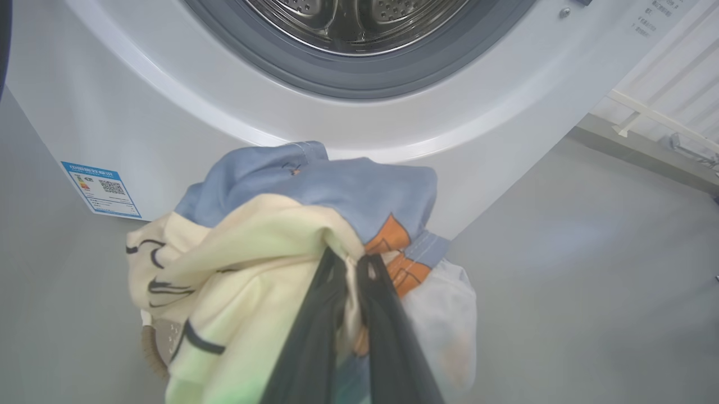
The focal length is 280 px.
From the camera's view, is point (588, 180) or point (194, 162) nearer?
point (194, 162)

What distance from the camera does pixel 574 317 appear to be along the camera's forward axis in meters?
0.574

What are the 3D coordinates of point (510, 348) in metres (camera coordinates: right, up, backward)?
(0.276, -0.272, -0.485)

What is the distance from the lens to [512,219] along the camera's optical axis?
71.8cm

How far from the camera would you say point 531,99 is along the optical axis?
0.929ft

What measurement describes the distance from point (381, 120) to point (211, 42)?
0.185 metres

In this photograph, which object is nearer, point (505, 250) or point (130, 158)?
point (130, 158)

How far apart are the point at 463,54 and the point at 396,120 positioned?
95mm

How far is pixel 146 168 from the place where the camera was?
0.339 meters

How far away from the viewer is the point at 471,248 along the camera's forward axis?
610 mm

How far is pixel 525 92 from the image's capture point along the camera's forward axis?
28.3 cm

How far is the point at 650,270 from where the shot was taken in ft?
2.529

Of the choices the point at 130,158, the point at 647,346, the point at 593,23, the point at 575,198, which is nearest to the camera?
the point at 593,23

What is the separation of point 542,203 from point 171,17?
0.940 meters

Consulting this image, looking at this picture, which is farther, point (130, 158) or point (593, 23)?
point (130, 158)

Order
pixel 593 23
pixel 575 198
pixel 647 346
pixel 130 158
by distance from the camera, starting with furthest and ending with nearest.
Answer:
pixel 575 198
pixel 647 346
pixel 130 158
pixel 593 23

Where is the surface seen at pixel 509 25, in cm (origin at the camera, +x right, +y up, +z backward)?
(13.8, 15.6, -24.1)

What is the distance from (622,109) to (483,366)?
144.9 centimetres

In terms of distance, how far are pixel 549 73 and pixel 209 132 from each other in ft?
1.185

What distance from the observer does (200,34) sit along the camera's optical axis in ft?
0.790

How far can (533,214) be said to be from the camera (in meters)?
0.761

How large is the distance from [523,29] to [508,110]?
0.080m

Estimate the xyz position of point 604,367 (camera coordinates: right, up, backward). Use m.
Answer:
(0.489, -0.337, -0.513)
